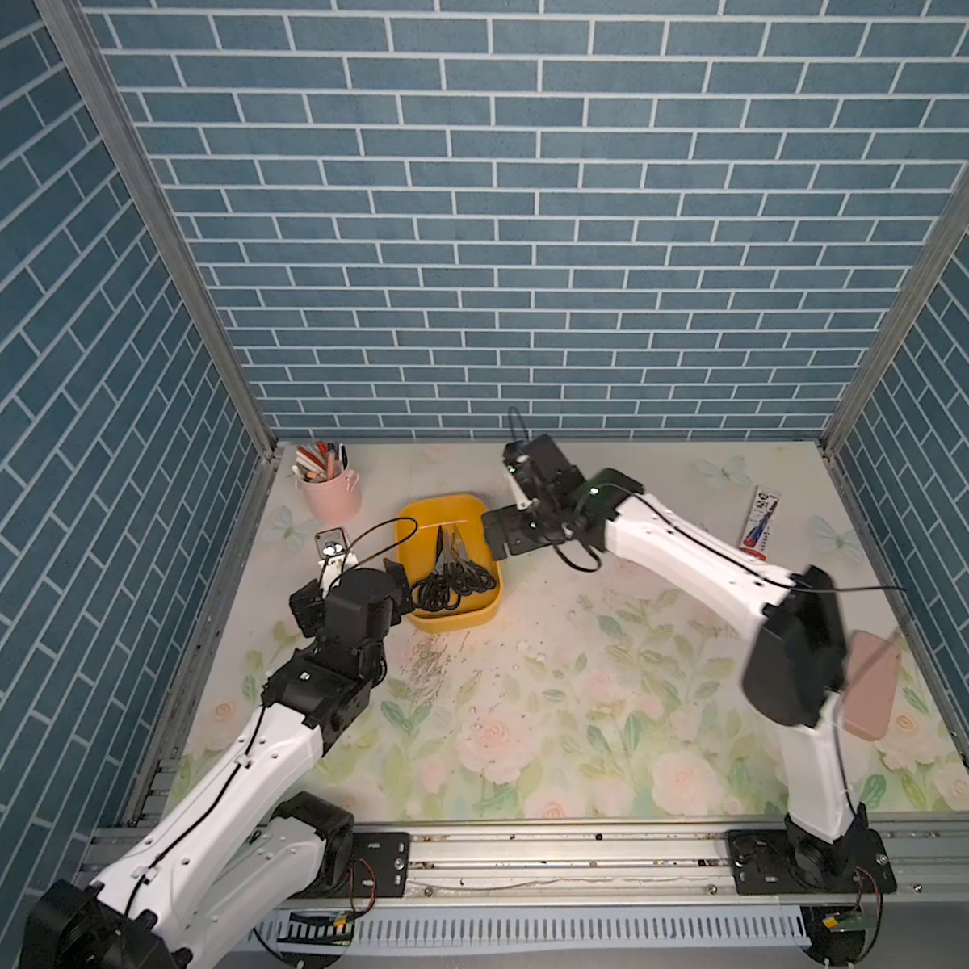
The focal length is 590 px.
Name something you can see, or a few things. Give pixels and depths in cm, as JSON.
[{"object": "pink pen holder cup", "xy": [337, 500], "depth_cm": 107.1}, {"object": "pens in pink cup", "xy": [320, 461], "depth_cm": 106.2}]
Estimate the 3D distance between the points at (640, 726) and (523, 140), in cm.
84.9
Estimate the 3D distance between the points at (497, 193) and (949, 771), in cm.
105.3
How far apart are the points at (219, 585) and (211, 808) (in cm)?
68.4
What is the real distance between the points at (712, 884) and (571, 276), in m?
0.899
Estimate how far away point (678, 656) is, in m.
0.937
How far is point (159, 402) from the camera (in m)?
0.917
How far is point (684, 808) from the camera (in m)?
0.801
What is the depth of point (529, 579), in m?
1.025
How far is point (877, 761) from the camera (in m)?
0.844
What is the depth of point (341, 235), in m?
0.933
